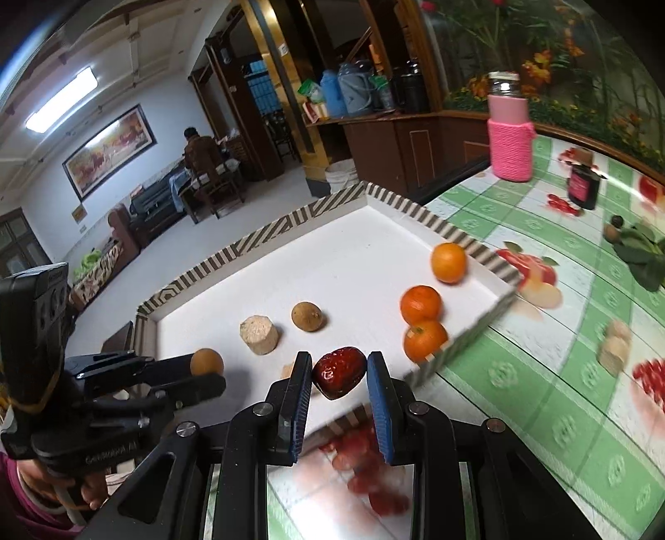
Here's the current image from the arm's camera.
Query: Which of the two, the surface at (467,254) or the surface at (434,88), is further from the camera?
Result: The surface at (434,88)
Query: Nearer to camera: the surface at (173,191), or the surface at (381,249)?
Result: The surface at (381,249)
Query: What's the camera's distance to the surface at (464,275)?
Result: 0.214 meters
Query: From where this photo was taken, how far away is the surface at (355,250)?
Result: 0.271 meters
